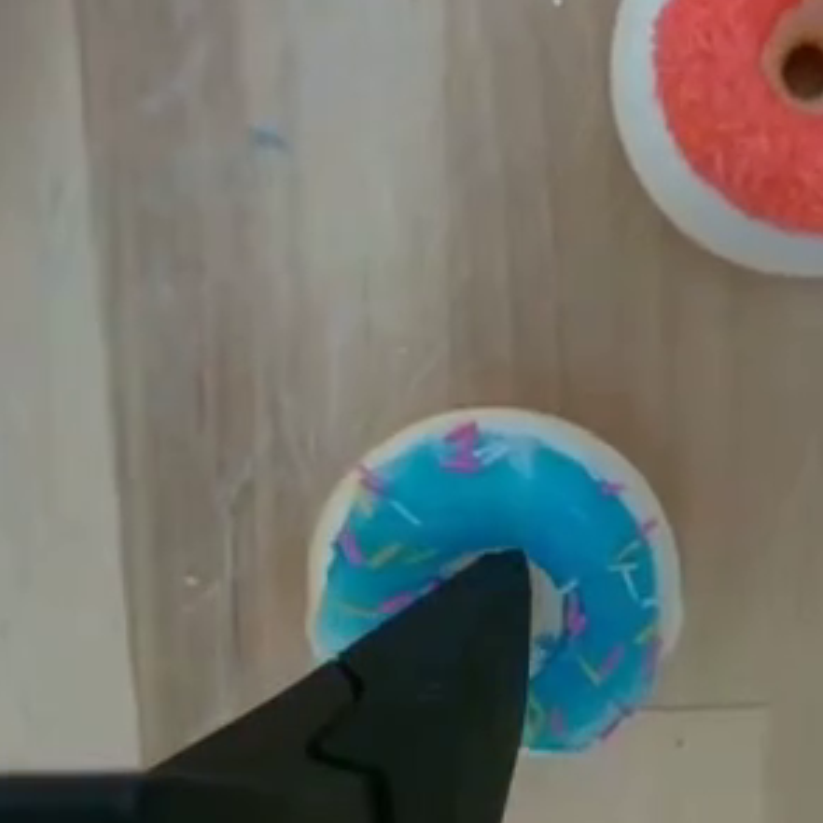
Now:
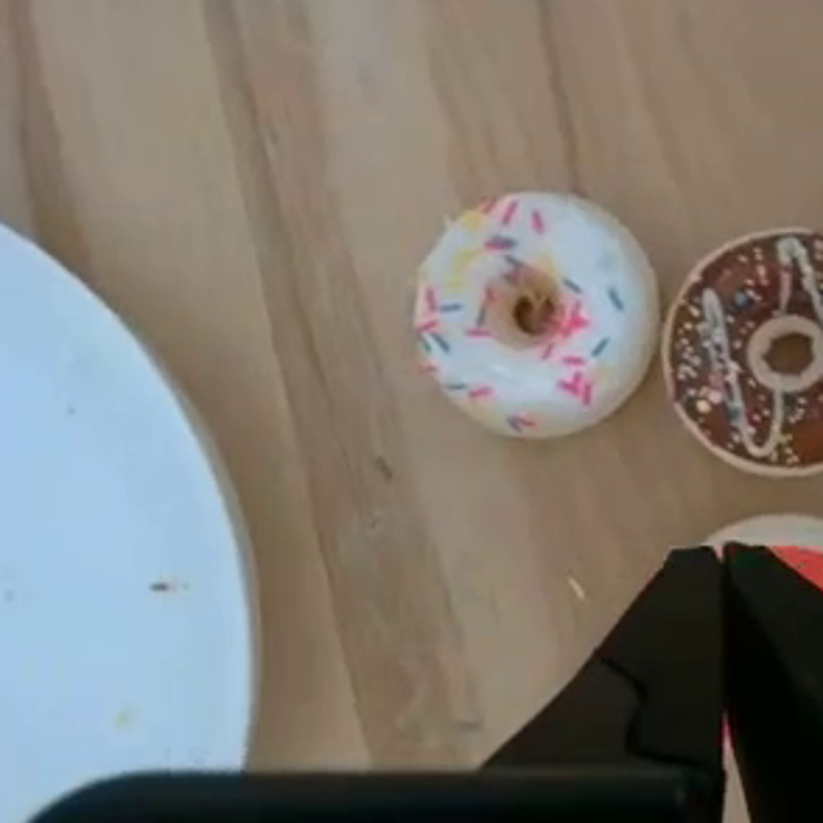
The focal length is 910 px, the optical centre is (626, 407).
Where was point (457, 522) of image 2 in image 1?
out of view
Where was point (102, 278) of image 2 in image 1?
out of view
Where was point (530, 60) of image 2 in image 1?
out of view
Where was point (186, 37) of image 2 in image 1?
out of view
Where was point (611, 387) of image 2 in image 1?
out of view
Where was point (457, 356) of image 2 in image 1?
out of view
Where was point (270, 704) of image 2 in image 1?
out of view
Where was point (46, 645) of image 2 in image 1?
out of view
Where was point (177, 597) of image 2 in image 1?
out of view
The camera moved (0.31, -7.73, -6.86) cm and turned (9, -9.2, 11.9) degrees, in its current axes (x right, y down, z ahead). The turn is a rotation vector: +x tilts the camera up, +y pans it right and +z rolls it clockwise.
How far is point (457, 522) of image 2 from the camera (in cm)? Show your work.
Match in image 1: out of view, so can't triangulate
Depth by eye ~ 19.6 cm
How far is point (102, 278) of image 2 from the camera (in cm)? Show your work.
Match in image 1: out of view, so can't triangulate
Depth by eye ~ 19.7 cm
